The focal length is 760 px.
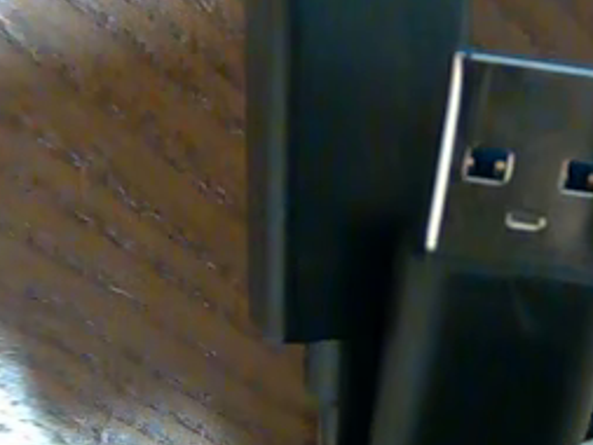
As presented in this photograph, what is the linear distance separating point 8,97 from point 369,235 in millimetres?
32

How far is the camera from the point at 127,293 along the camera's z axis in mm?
76

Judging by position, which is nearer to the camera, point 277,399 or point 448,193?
point 448,193

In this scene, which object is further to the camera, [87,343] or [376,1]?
[87,343]

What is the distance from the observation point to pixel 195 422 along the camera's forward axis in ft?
0.273

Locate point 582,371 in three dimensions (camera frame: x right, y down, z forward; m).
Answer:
(0.023, 0.012, 0.058)

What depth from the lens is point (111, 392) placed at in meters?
0.080

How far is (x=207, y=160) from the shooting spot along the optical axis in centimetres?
7.2

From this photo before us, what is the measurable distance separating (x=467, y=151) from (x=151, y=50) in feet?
0.094

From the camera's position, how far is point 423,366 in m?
0.059

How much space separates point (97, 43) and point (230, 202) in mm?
18

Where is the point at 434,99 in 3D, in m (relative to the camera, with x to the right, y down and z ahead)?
(0.011, -0.009, 0.058)

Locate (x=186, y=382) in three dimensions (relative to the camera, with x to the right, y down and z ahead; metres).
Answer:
(-0.011, 0.017, 0.081)

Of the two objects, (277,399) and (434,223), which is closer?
(434,223)

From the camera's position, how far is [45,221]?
2.83 inches

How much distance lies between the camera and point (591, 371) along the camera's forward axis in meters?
0.059

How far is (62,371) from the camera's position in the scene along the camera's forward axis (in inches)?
3.08

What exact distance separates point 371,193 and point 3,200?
1.31 inches

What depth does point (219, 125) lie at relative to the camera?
0.071 m
